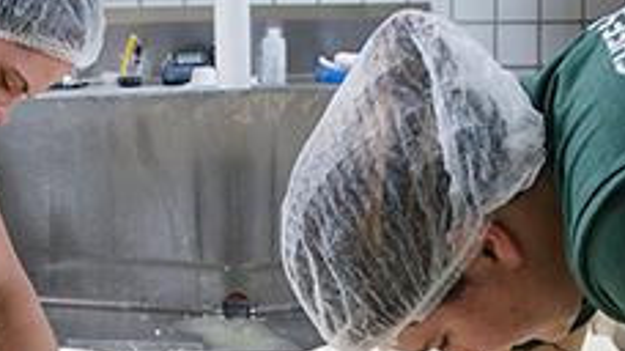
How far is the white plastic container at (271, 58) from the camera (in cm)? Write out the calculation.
Endpoints: (273, 24), (273, 85)
True size ≈ 15.7 cm
Size in pixels = 85 - 24 = 61 px
Focal length ≈ 1870 px
Distance = focal length · true size / size in pixels = 1870 · 15.7 / 61 = 481.3 cm
